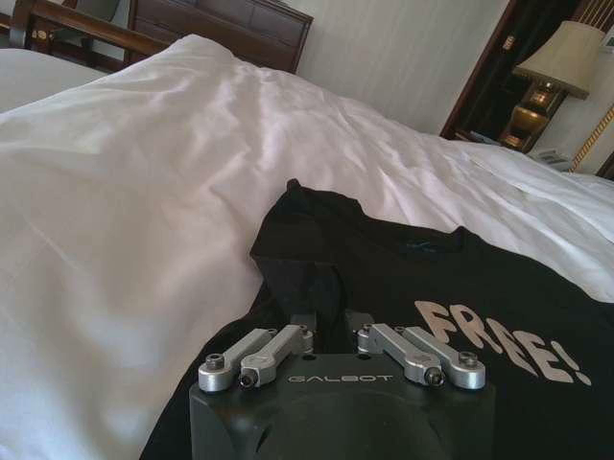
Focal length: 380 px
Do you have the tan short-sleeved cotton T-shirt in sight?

No.

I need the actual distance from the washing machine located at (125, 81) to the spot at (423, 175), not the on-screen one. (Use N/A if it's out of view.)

N/A

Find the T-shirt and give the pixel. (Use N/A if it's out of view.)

(432, 288)

